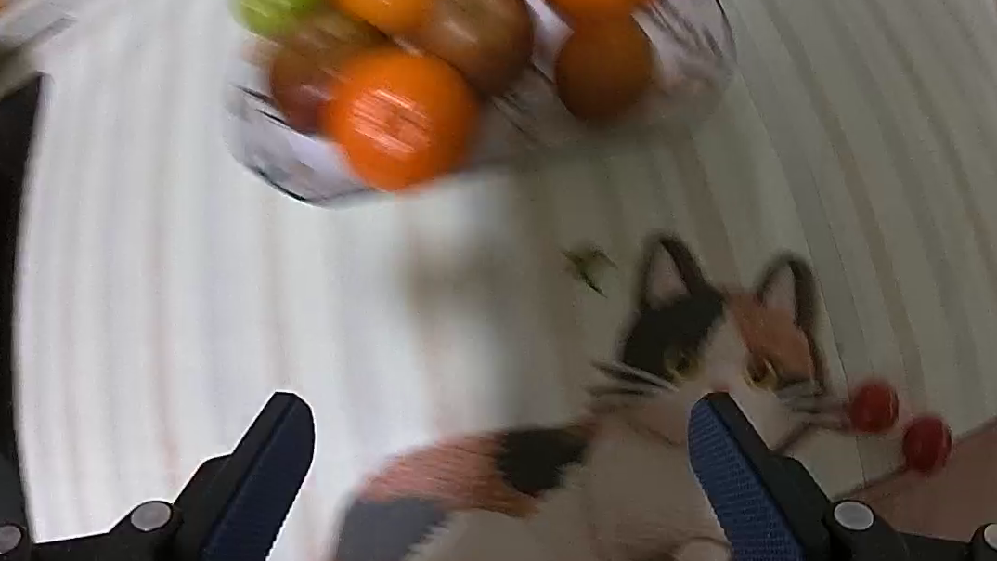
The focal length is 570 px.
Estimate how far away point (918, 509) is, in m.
0.215
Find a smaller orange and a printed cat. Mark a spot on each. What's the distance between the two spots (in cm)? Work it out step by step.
Smaller orange: pixel (403, 113), depth ≈ 23.1 cm
Printed cat: pixel (496, 545), depth ≈ 23.9 cm
Difference across the image ≈ 19.9 cm
Depth difference = 23.9 - 23.1 = 0.8 cm
Total distance = √(difference across the image² + depth difference²) = √(19.9² + 0.8²) = 19.9 cm
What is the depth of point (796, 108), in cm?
29.0
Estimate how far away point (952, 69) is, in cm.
28.8
